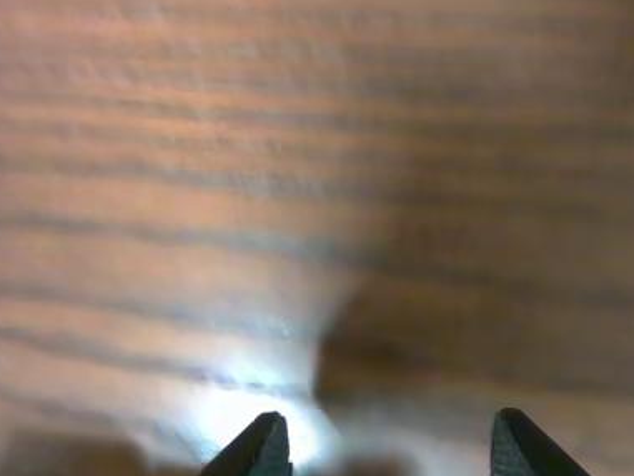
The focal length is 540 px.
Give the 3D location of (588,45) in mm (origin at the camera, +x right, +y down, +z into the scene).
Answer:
(52, -37, 99)

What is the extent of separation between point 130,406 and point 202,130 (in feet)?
0.198

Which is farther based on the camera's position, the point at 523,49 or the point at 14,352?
the point at 14,352

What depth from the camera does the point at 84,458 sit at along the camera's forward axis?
0.401ft

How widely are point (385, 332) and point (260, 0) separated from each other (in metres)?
0.071

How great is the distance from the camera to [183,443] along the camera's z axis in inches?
4.64

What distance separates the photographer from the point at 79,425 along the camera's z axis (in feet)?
0.400

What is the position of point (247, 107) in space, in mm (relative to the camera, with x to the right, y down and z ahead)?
(-13, -26, 112)

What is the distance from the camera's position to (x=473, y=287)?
10.5 centimetres

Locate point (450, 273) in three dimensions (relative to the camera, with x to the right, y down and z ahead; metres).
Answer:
(0.027, 0.007, 0.106)

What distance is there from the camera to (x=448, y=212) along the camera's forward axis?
0.105 meters

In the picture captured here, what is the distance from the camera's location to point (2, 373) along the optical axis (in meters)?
0.125

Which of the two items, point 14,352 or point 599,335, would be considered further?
point 14,352

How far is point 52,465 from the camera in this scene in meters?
0.124

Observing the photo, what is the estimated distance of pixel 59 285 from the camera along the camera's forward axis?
121 millimetres

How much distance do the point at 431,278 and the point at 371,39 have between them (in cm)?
4.9

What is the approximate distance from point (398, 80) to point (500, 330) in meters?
0.053

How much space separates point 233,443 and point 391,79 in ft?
0.236

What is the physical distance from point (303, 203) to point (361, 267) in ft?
0.057

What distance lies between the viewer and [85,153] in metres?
0.118
